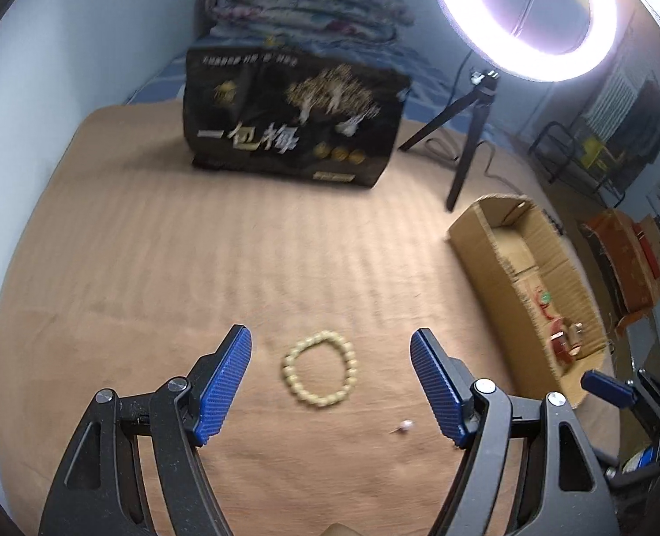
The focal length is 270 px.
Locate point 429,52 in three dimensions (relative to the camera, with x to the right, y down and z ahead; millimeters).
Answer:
(572, -1215, 1108)

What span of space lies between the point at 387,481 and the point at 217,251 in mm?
245

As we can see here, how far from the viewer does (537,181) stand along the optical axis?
0.502 metres

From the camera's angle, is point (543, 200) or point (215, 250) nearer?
point (215, 250)

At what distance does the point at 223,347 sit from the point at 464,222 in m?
0.269

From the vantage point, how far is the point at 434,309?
0.824 feet

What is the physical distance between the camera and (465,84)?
4.162 ft

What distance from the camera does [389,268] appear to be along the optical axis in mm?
265

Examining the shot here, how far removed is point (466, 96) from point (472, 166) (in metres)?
0.185

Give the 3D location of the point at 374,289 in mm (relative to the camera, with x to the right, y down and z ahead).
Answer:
(41, 20, 249)

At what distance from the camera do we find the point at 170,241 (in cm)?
22.5

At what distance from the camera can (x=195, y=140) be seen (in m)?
0.247

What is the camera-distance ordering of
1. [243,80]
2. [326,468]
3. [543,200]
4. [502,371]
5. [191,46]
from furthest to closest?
[191,46], [543,200], [502,371], [243,80], [326,468]

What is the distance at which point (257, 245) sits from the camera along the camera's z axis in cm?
24.6

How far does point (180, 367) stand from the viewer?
175 millimetres

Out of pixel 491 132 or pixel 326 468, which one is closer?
pixel 326 468

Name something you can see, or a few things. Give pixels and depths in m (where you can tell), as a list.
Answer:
- loose pearl (406, 424): 0.186 m
- bracelet (320, 375)

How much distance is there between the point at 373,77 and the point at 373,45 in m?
0.831
